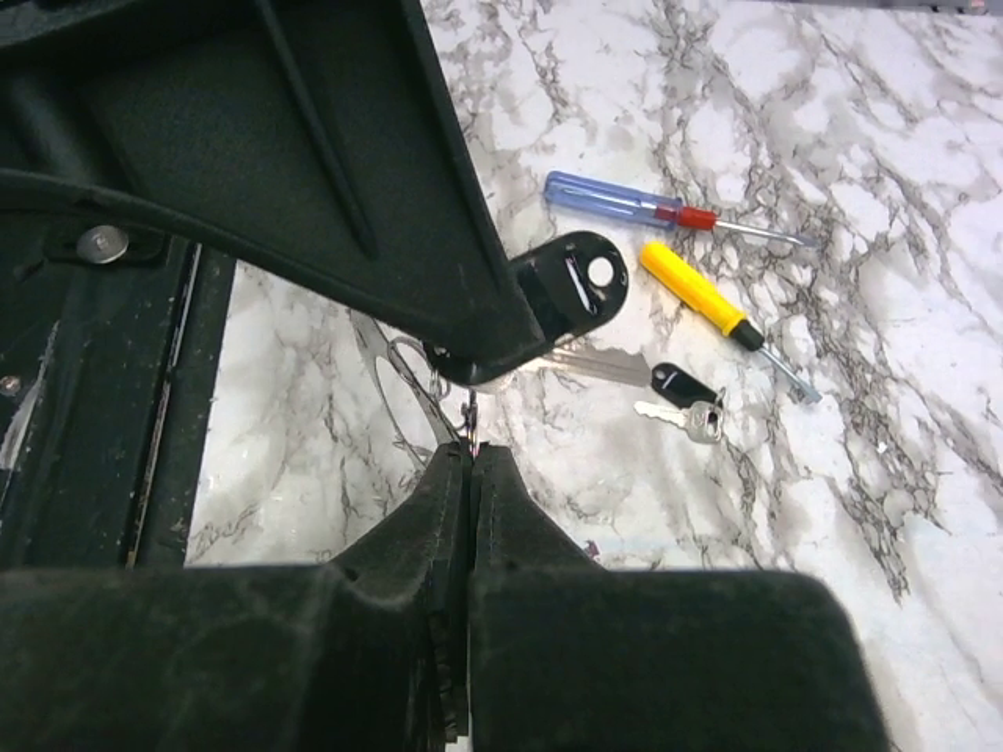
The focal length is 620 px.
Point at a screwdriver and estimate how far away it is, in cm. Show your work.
Pixel: (660, 259)
Edges: (644, 245), (819, 400)
Apparent span = √((819 − 644)² + (400 − 245)²) = 234 px
True span ≈ 14.8 cm
Depth = focal length × true span ÷ apparent span = 620 × 14.8 ÷ 234 = 39.2 cm
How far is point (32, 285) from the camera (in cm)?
36.9
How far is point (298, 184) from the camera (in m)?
0.110
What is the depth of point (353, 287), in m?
0.116
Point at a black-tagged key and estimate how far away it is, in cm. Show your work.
Pixel: (674, 384)
Edges: (652, 369), (700, 402)
Apparent span = √((700 − 652)² + (402 − 369)²) = 58 px
True span ≈ 3.5 cm
Depth = focal length × true span ÷ apparent span = 620 × 3.5 ÷ 58 = 37.4 cm
